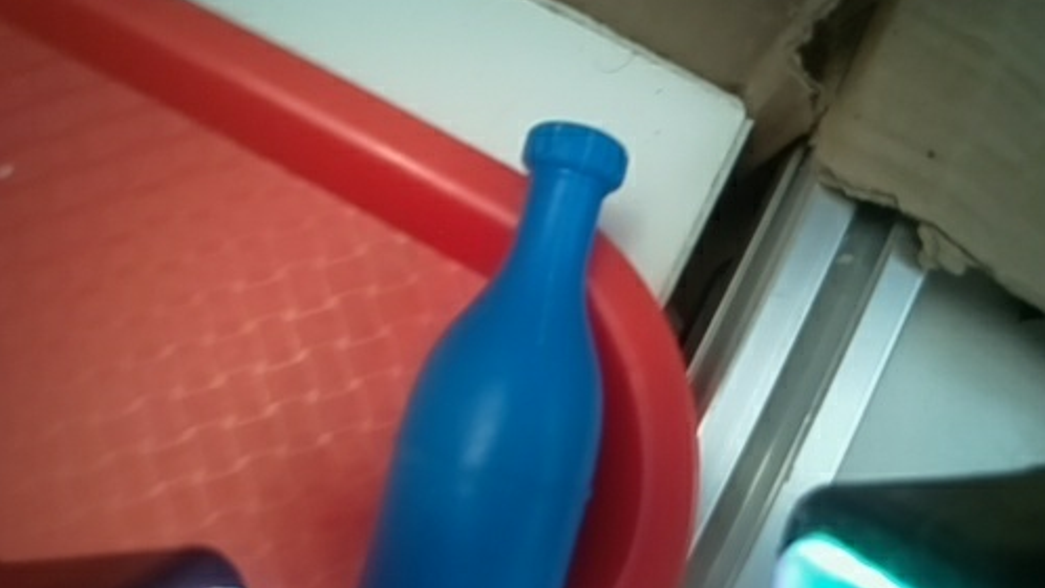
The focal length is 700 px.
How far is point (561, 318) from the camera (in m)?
0.108
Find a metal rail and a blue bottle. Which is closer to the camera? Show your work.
Metal rail: at (779, 463), depth ≈ 13.0 cm
Blue bottle: at (485, 507), depth ≈ 10.1 cm
Comparison: 10.1 < 13.0
Closer to the camera: blue bottle
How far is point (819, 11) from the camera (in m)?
0.122
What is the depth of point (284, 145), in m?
0.131
